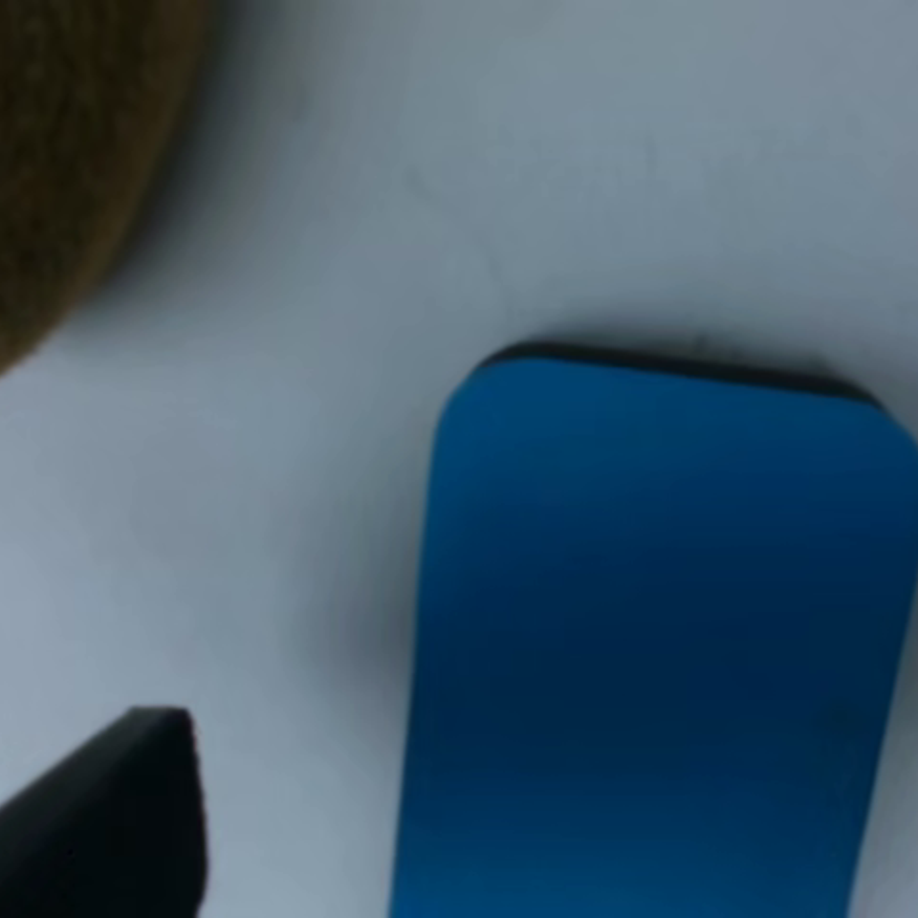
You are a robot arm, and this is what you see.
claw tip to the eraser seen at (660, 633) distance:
2.3 cm.
